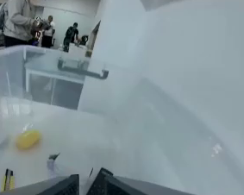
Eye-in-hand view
point (27, 155) vs point (39, 145), which is further away
Options: point (27, 155) | point (39, 145)
=> point (39, 145)
Estimate the distance that separates point (161, 84) and point (27, 155).
Options: 477 mm | 173 mm | 287 mm | 791 mm
=> 477 mm
How far does point (44, 69) lie from the point of view of this shot?
Options: 94 mm | 789 mm | 388 mm | 190 mm
=> 388 mm
Checking: how far is point (65, 134) from my camera right now?
Options: 725 mm | 445 mm
=> 445 mm
How far off is point (39, 145) from point (65, 134)?
Options: 112 mm | 227 mm
=> 112 mm
Please tell me the depth of point (161, 84) as seen from the camera.
Options: 40 mm | 193 mm | 88 mm | 423 mm
=> 423 mm
